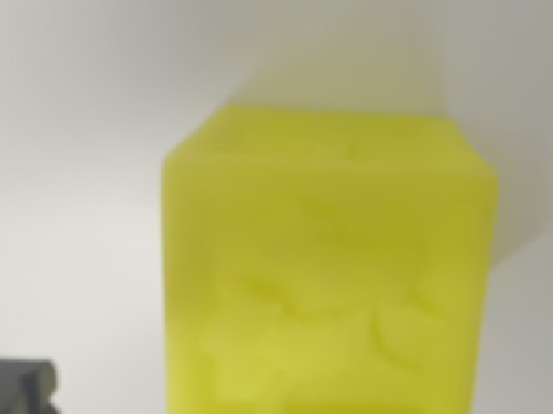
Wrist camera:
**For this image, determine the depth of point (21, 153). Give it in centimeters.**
16.6 cm

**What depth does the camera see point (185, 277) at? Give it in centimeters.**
11.5 cm

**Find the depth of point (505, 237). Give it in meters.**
0.162 m

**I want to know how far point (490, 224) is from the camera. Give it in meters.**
0.112 m

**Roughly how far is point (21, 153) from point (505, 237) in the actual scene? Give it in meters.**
0.114 m

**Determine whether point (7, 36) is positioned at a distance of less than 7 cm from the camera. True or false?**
false

